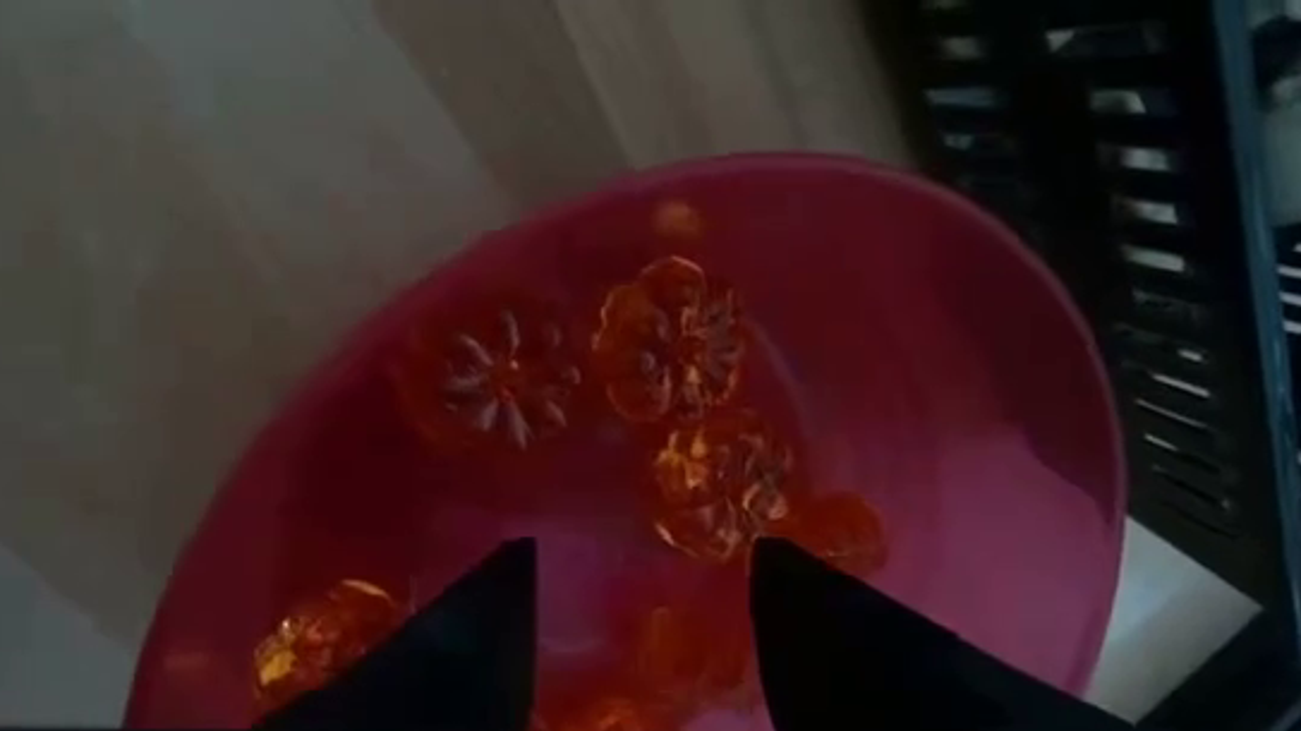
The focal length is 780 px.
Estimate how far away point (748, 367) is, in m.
0.112
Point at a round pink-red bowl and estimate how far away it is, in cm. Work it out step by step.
Position in the image: (918, 360)
Endpoints: (313, 380), (1096, 654)
Apparent span = √((1096 - 313)² + (654 - 380)²) = 830 px
Real span ≈ 11.8 cm
Distance from the camera = focal length · real span / apparent span = 780 · 11.8 / 830 = 11.1 cm
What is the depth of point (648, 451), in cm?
11.2
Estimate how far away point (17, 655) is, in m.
0.097
